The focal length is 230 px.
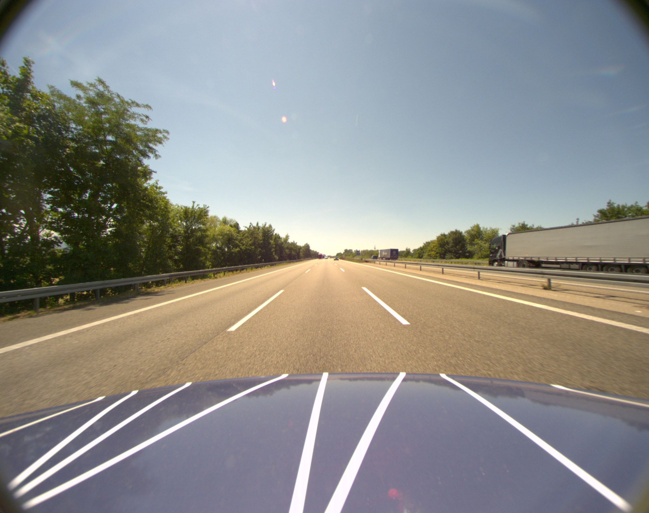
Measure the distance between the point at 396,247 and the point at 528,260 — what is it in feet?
153

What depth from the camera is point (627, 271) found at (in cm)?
1528

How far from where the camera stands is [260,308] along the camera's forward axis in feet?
24.5

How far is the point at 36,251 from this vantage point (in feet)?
34.0

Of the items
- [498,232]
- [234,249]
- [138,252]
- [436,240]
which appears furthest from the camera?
[436,240]

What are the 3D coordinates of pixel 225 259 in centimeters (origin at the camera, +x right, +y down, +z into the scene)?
(-1545, 13, 3498)

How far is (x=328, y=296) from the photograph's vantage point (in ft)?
30.2

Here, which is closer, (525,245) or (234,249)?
(525,245)

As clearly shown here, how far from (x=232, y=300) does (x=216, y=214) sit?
37.0 m

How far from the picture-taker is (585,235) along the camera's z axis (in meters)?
17.7

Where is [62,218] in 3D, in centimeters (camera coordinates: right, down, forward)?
(-1550, -237, 1342)

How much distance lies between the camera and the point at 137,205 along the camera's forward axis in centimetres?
1475

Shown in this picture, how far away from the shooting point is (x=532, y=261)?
2236cm

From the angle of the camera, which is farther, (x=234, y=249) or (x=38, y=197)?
(x=234, y=249)

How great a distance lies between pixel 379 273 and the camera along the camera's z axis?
19.3m

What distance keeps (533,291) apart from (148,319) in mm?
13238

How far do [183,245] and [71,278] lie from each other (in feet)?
34.3

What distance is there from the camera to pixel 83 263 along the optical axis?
11.9 metres

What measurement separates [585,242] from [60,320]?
99.3ft

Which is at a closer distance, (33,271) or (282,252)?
(33,271)

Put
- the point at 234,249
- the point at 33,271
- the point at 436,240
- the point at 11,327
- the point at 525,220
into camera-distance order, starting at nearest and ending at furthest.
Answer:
the point at 11,327
the point at 33,271
the point at 234,249
the point at 525,220
the point at 436,240

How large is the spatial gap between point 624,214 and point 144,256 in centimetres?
4492

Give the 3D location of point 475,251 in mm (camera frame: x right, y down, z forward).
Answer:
(35037, -1699, 53269)
